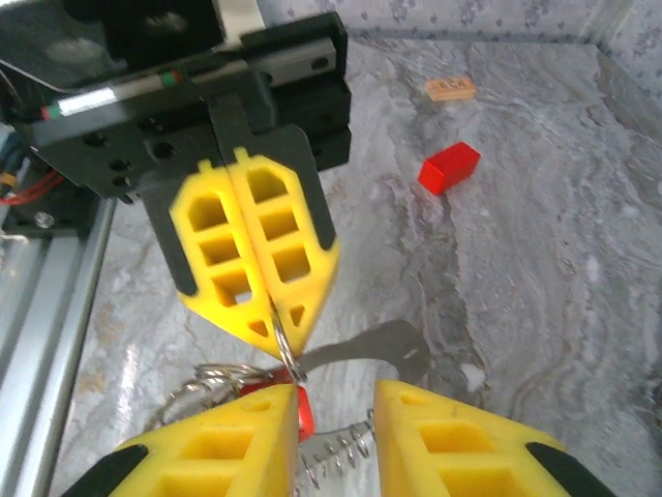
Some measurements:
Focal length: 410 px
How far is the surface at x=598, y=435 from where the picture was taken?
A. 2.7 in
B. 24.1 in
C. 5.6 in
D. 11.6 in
D
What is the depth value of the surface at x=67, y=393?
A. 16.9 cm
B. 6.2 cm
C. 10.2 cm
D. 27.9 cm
D
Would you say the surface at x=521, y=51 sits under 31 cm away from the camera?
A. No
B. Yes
A
